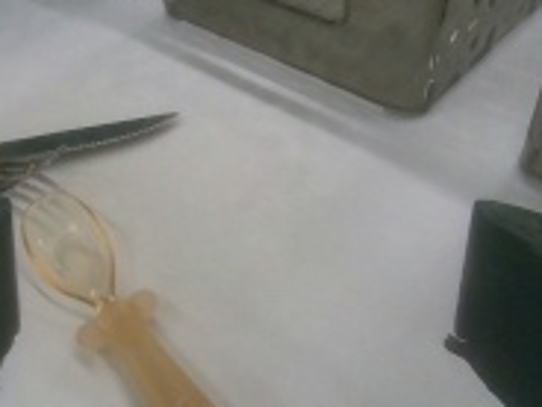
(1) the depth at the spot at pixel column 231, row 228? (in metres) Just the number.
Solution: 0.229
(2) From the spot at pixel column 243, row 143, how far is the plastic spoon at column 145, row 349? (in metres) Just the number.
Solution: 0.102
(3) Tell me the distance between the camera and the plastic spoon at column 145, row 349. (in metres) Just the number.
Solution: 0.189
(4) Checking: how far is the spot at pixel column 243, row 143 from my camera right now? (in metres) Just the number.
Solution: 0.260
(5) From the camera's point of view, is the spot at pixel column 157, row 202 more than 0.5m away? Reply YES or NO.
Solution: NO
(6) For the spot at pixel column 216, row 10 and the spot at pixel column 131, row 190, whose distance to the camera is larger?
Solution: spot at pixel column 216, row 10
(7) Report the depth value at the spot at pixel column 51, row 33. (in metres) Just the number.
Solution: 0.325
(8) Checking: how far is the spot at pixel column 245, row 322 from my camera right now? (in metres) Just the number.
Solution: 0.203
